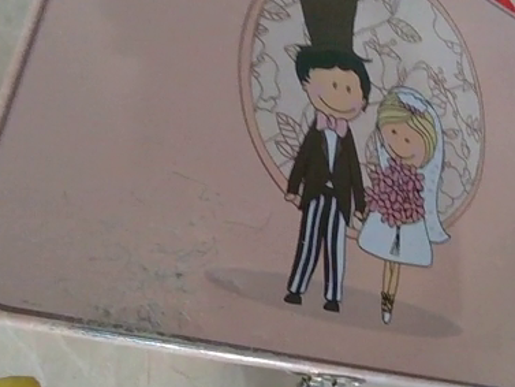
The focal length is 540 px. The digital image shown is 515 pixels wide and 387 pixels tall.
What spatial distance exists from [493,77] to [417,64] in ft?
0.153

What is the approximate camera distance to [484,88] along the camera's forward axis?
23.0cm

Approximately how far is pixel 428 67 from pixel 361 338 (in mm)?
114

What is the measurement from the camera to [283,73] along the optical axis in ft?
0.606

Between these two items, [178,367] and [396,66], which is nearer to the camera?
[396,66]

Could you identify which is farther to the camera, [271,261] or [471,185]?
[471,185]

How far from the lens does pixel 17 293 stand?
0.450 ft

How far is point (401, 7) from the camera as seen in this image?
21.6cm

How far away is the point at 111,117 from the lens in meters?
0.156

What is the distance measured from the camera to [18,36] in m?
0.234

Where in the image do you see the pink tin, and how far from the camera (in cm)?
(155,173), 15.9 cm

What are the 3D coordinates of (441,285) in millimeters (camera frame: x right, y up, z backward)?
(71, -35, -199)

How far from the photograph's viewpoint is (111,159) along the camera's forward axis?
0.154 meters

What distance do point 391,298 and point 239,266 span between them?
0.060m

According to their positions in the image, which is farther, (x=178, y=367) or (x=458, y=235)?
(x=178, y=367)

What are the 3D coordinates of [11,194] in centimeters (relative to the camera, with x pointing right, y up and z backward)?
(-6.1, 0.0, -14.1)

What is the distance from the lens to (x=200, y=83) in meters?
0.170
